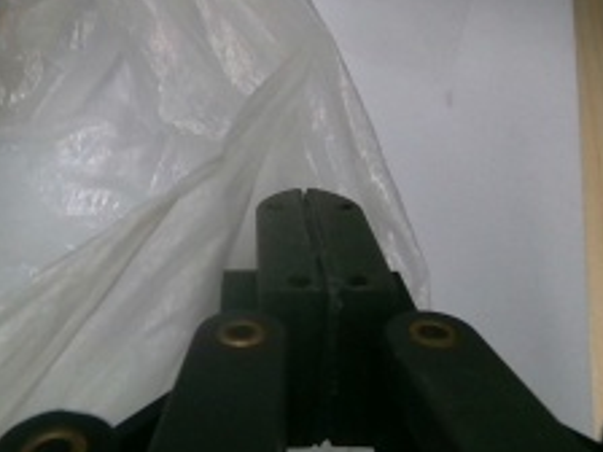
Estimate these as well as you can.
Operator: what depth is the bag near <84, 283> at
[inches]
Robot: Looks like 3.7 in.
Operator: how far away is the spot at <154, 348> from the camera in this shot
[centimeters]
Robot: I'd estimate 9.3 cm.
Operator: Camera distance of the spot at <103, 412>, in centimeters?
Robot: That's 8.7 cm.
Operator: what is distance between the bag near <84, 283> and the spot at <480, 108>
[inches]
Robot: 4.6 in or so.
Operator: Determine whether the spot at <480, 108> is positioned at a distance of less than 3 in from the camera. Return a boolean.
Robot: False
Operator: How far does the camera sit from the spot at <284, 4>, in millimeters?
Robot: Somewhere near 166 mm.
